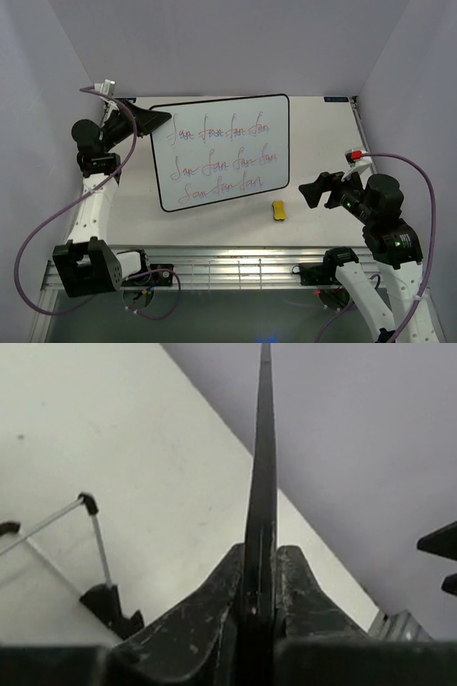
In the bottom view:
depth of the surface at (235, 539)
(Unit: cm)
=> 79.4 cm
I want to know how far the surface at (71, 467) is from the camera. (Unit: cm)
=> 67.7 cm
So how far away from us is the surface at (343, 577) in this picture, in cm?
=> 91.4 cm
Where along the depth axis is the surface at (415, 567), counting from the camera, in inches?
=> 36.9 in
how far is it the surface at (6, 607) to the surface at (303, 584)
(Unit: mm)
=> 470 mm
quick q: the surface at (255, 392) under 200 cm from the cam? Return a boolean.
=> true
